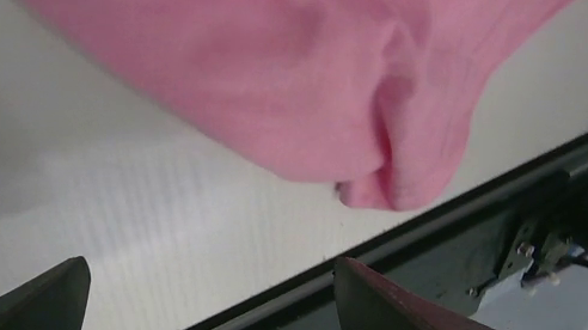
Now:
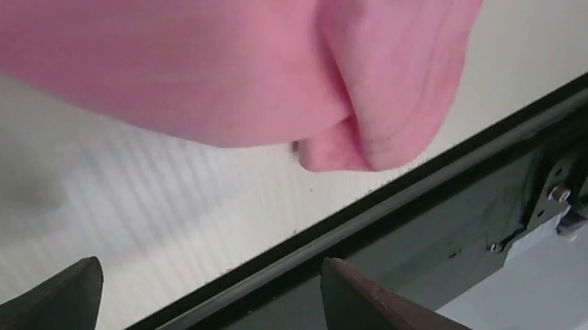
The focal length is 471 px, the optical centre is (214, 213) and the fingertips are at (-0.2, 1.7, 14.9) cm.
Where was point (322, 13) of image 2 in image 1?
[380, 90]
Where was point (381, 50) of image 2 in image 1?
[419, 119]
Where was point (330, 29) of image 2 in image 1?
[385, 101]
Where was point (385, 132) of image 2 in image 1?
[412, 180]
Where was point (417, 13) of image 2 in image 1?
[442, 95]
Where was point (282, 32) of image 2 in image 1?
[354, 101]
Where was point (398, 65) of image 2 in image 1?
[427, 130]
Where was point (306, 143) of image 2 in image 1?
[349, 184]
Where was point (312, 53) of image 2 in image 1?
[368, 116]
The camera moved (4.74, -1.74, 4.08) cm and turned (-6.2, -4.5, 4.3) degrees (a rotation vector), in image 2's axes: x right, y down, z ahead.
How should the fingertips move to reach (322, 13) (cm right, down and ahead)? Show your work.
Match in image 1: (380, 90)
Lens distortion: small
Without the rotation = (380, 90) rotated by (6.2, 4.5, -4.3) degrees = (418, 14)
Shift in x = 418 - 322 = 96 px
Pixels from centre = 418 - 214 = 204 px
Depth = (focal length * move right - pixels from centre * move ahead) / shift = (471 * 4.74 - 204 * 4.08) / 96 = (2232.54 - 832.32) / 96 = 1400.22 / 96 = 14.6 cm
Right of the camera = (x - centre x) * depth / focal length = (322 - 214) * 14.6 / 471 = 3.3 cm
Down from the camera = (y - centre y) * depth / focal length = (13 - 213) * 14.6 / 471 = -6.2 cm
From the fingertips = (right, down, depth) - fingertips = (3.3, -6.2, 14.6) - (-0.2, 1.7, 14.9) = (3.5, -7.9, -0.3) cm
If I closed now, would that point be between the fingertips? no
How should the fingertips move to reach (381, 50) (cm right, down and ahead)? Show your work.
Match in image 1: (419, 119)
Lens distortion: small
Without the rotation = (419, 119) rotated by (6.2, 4.5, -4.3) degrees = (462, 42)
Shift in x = 462 - 381 = 81 px
Pixels from centre = 462 - 214 = 248 px
Depth = (focal length * move right - pixels from centre * move ahead) / shift = (471 * 4.74 - 248 * 4.08) / 81 = (2232.54 - 1011.84) / 81 = 1220.7 / 81 = 15.1 cm
Right of the camera = (x - centre x) * depth / focal length = (381 - 214) * 15.1 / 471 = 5.4 cm
Down from the camera = (y - centre y) * depth / focal length = (50 - 213) * 15.1 / 471 = -5.2 cm
From the fingertips = (right, down, depth) - fingertips = (5.4, -5.2, 15.1) - (-0.2, 1.7, 14.9) = (5.6, -6.9, 0.2) cm
If I closed now, would that point be between the fingertips? no
